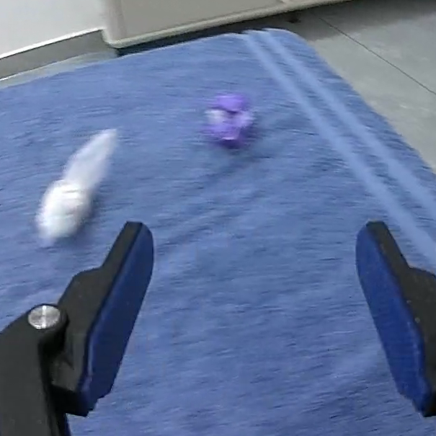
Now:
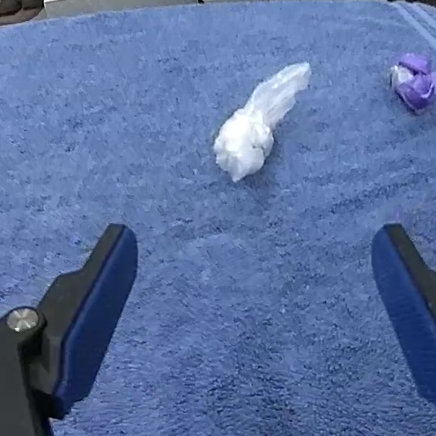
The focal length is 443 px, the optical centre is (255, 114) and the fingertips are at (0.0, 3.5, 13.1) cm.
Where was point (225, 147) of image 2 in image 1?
[40, 218]
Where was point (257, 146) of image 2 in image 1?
[70, 212]
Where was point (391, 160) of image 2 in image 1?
[198, 205]
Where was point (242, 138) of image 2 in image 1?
[53, 208]
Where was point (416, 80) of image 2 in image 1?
[224, 122]
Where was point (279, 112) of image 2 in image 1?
[95, 177]
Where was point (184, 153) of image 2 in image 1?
[27, 222]
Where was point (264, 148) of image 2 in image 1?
[79, 212]
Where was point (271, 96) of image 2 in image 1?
[82, 165]
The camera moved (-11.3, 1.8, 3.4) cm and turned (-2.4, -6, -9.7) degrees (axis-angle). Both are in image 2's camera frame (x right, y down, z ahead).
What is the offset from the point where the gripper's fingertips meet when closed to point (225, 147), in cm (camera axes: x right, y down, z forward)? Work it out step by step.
In image 1: (40, 218)
Lens distortion: too large to triangulate
Depth ≈ 27.4 cm
Right of the camera = (x − centre x) × depth ÷ focal length = (225 − 255) × 27.4 ÷ 443 = -1.9 cm
Down from the camera = (y − centre y) × depth ÷ focal length = (147 − 114) × 27.4 ÷ 443 = 2.0 cm
Offset = (right, down, depth) − fingertips = (-1.9, 2.0, 27.4) − (0.0, 3.5, 13.1) = (-1.9, -1.5, 14.3) cm
Between the fingers? no
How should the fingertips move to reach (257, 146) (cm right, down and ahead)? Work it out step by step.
In image 1: (70, 212)
Lens distortion: too large to triangulate
Depth ≈ 28.0 cm
Right of the camera = (x − centre x) × depth ÷ focal length = (257 − 255) × 28.0 ÷ 443 = 0.1 cm
Down from the camera = (y − centre y) × depth ÷ focal length = (146 − 114) × 28.0 ÷ 443 = 2.0 cm
Offset = (right, down, depth) − fingertips = (0.1, 2.0, 28.0) − (0.0, 3.5, 13.1) = (0.1, -1.5, 14.9) cm
Between the fingers? no
